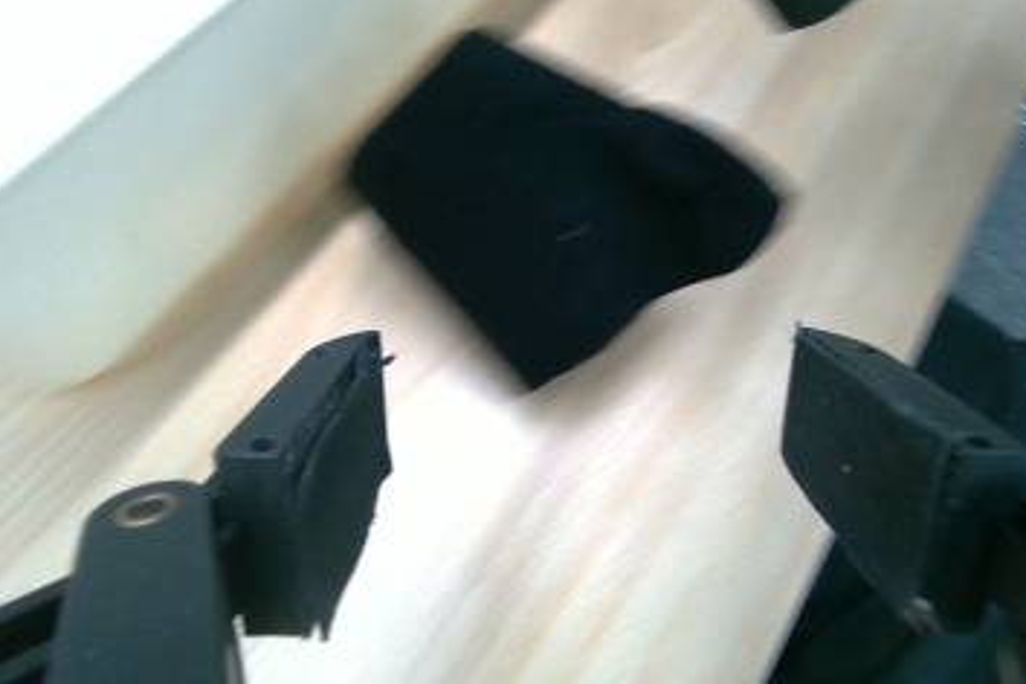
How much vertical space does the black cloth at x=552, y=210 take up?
It's 2.1 inches tall.
